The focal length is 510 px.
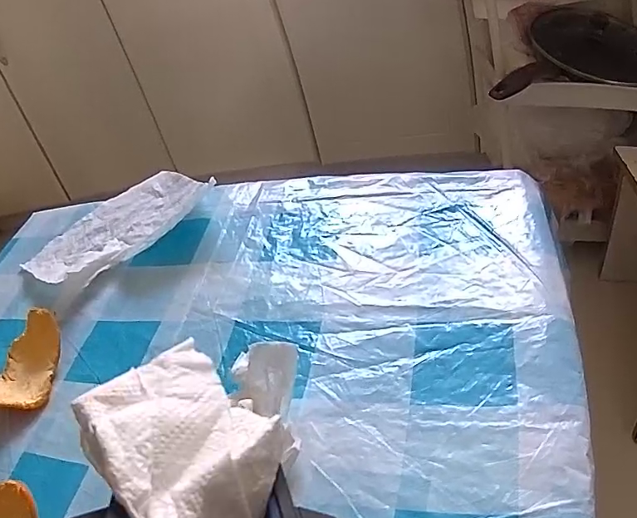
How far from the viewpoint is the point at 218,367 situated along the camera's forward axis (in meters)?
0.28

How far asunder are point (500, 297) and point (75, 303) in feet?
0.99

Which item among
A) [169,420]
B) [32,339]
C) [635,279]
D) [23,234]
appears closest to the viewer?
[169,420]

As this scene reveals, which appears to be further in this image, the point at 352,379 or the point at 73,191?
the point at 73,191

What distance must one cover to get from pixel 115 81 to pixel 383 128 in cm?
62.0

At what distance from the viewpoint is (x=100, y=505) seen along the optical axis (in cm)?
22.0

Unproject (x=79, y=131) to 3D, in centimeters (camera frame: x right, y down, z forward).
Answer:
(-59.5, -35.1, 119.8)

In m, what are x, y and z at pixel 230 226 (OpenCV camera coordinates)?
(-0.068, -0.026, 0.397)

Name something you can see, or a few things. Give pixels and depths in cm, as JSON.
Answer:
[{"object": "paper towel wad", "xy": [192, 451], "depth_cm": 9.7}]

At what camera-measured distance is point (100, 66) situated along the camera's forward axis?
1.08 meters

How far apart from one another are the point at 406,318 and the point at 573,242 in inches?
31.64

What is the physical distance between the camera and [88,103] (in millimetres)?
1145

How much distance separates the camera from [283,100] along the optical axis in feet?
3.58

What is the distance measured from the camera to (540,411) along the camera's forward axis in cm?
22.4

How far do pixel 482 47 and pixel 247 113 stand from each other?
535mm

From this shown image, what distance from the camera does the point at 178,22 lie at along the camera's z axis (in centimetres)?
99.7

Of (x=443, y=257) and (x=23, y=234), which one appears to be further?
(x=23, y=234)

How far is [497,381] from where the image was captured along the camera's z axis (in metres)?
0.24
